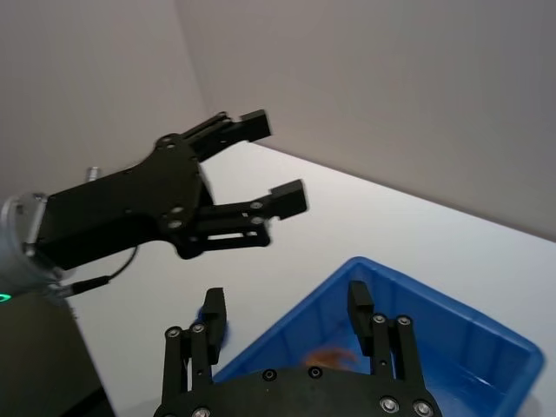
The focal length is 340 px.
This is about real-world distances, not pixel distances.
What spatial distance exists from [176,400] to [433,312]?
0.896 feet

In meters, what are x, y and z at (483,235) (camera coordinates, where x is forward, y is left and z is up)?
(0.453, -0.276, -0.036)

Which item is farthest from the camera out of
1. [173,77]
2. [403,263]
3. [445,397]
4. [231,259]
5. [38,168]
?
[173,77]

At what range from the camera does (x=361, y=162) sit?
0.625 metres

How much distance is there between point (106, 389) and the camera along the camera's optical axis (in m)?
0.383

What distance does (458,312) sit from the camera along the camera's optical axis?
0.291 metres

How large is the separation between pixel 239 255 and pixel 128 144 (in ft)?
1.690

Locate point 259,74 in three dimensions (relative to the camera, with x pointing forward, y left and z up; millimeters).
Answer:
(714, 36, 282)

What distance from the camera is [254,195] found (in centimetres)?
64.3

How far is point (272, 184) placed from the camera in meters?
0.662

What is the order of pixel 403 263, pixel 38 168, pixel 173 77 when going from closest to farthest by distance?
1. pixel 403 263
2. pixel 38 168
3. pixel 173 77

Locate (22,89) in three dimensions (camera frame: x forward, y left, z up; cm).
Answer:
(67.6, 50.7, 23.8)

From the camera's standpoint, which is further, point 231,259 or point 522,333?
point 231,259

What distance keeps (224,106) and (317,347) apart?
694mm

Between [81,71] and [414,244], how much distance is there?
0.747 meters

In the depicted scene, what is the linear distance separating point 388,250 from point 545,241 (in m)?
0.188

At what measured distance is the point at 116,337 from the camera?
1.446 feet

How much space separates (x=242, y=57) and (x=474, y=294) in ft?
2.035

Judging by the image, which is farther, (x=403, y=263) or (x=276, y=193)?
(x=403, y=263)

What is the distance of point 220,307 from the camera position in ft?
0.519

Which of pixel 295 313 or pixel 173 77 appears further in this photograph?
pixel 173 77

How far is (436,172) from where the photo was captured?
519mm

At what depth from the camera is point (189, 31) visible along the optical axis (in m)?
0.837
